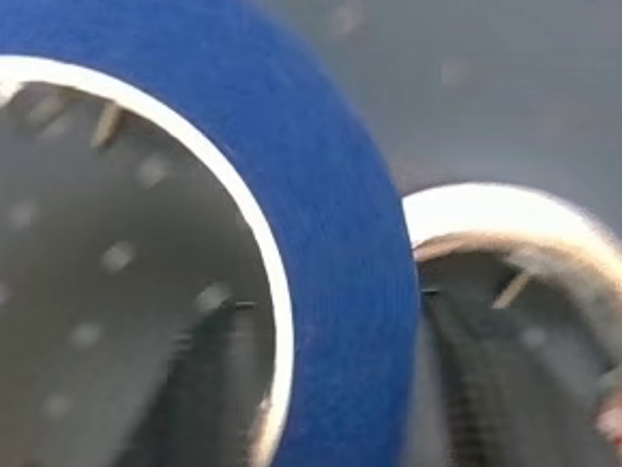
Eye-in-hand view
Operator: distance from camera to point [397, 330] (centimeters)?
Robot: Somewhere near 11.7 centimeters.
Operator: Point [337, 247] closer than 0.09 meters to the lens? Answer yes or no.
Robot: no
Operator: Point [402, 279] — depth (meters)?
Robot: That's 0.116 meters.
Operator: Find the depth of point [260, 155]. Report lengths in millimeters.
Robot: Somewhere near 113 millimeters.
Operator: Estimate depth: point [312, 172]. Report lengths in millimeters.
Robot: Estimated at 114 millimeters.
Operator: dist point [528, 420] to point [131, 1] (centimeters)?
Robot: Best guess: 7.3 centimeters.
